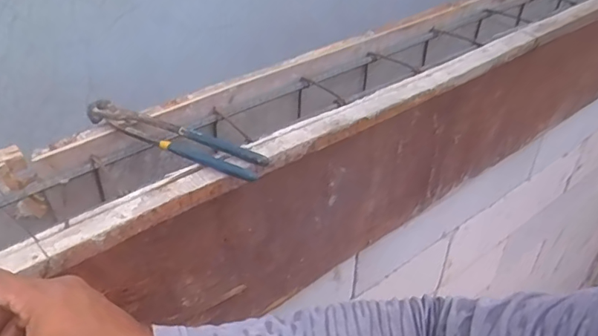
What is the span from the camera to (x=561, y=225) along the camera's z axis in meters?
1.671

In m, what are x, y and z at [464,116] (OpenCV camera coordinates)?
(0.281, -0.088, 0.820)

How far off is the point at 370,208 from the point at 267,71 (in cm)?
27.3

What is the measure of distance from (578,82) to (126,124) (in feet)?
3.298

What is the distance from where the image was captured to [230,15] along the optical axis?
4.697 ft

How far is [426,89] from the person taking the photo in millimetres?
645

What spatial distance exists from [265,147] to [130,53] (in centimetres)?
86.4

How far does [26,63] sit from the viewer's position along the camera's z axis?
110.5 cm

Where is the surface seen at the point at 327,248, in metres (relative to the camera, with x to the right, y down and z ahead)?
(0.044, 0.126, 0.748)

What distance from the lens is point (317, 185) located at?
653 millimetres

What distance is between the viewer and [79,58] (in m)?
1.164

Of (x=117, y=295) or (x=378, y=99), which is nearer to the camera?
(x=117, y=295)

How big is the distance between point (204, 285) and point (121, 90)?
0.829 metres

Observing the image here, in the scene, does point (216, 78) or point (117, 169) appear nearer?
point (117, 169)

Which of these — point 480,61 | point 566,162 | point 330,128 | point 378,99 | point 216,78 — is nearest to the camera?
point 330,128

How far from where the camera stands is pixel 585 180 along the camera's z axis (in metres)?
1.568

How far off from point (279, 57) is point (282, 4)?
0.217 m

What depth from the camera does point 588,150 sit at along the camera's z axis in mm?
1370

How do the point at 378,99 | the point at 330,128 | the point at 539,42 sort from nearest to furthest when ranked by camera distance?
the point at 330,128 < the point at 378,99 < the point at 539,42

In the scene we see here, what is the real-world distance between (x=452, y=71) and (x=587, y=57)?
0.541m

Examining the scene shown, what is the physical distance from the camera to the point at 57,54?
3.713 feet

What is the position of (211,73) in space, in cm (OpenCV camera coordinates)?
(-27.3, -29.3, 148.7)

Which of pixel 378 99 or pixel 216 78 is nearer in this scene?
pixel 378 99
